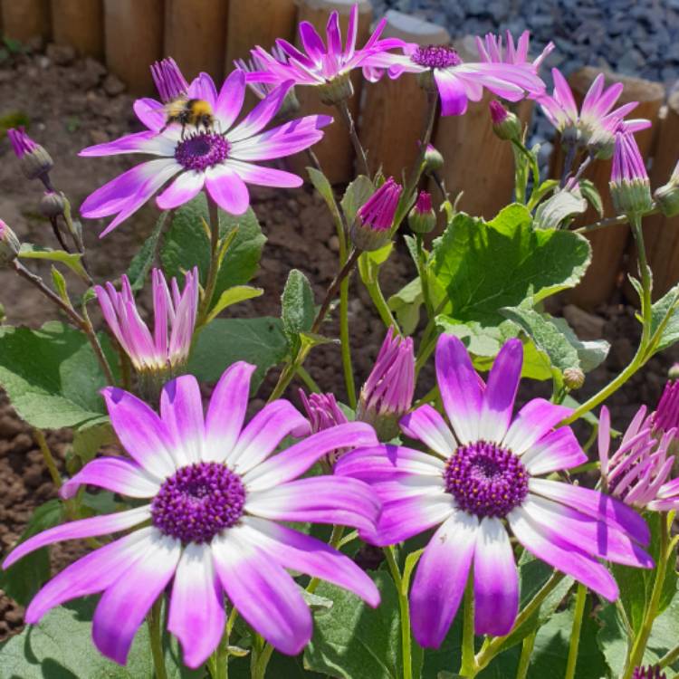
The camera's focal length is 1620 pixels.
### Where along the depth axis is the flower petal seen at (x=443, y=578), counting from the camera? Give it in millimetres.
Roughly 294mm

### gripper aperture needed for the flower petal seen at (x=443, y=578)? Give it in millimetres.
Roughly 9mm

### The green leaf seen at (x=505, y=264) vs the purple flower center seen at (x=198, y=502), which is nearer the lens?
The purple flower center

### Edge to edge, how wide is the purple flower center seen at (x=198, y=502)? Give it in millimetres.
Roughly 18mm

